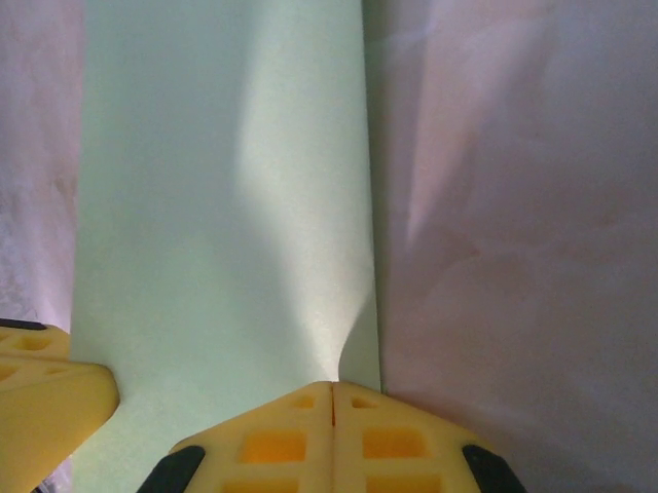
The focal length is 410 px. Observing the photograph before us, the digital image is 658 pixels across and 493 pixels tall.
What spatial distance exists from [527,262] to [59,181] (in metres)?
0.178

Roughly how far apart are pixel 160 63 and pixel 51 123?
88 millimetres

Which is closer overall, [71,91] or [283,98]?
[283,98]

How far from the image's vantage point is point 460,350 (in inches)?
2.82

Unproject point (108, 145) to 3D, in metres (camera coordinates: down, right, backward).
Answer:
(-0.030, -0.062, -0.113)

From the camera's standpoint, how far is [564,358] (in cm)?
6.1

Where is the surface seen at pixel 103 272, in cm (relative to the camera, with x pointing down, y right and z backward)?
(0.7, -6.8, -12.0)

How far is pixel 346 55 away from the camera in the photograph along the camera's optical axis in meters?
0.069

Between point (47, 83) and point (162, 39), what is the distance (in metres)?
0.084

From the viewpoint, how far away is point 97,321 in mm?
124

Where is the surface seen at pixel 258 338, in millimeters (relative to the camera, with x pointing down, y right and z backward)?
(21, -17, -98)

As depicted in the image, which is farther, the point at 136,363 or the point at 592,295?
the point at 136,363

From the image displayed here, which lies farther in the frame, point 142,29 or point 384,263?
point 142,29

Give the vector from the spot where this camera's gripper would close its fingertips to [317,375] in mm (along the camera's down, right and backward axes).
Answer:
(-7, -3, 2)

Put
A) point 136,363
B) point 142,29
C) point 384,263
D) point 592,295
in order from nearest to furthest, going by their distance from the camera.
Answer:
point 592,295 → point 384,263 → point 142,29 → point 136,363

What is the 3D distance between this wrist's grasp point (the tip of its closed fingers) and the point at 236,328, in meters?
0.029

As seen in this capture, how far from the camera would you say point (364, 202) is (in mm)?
75

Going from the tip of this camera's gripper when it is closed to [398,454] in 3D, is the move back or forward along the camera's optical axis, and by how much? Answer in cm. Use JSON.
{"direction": "back", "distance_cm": 2.1}

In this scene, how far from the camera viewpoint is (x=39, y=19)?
5.50 inches

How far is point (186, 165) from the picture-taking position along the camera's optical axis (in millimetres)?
99

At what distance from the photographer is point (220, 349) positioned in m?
0.105

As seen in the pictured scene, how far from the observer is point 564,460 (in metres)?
0.065

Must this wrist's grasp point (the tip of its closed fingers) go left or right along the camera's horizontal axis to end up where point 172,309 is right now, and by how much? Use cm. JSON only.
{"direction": "left", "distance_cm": 4.4}

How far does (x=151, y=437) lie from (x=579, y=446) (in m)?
0.113

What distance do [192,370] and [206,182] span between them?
52 mm

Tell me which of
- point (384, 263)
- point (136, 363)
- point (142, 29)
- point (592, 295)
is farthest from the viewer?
point (136, 363)
